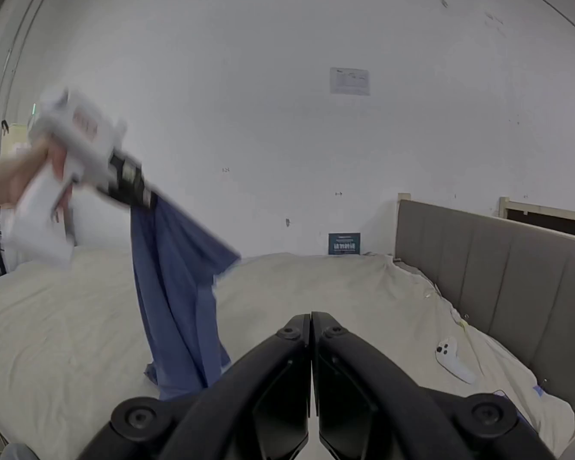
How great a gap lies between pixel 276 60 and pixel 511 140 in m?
1.65

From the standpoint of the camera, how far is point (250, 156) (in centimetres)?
125.4

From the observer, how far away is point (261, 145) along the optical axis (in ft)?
4.07

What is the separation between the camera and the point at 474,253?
1.764ft

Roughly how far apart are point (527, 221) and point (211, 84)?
2076 millimetres

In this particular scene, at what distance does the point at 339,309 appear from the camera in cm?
71.2

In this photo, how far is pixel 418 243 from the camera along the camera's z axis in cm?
91.7

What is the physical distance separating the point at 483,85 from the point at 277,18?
55.59 inches

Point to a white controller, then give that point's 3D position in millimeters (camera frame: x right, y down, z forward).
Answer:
(453, 360), at (340, 289, 392)

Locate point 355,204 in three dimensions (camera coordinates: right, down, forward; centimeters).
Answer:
(36.4, -13.7, 127.7)

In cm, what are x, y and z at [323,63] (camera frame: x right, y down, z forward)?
(18.0, -91.7, 112.8)

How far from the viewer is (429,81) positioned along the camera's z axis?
110.3 centimetres

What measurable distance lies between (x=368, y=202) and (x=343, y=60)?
0.82m

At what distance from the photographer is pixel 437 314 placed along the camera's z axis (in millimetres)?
580

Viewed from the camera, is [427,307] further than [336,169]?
No

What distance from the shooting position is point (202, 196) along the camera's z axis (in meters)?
1.31

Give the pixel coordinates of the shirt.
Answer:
(174, 290)

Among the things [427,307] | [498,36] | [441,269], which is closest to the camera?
[427,307]

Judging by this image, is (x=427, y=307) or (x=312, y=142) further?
(x=312, y=142)
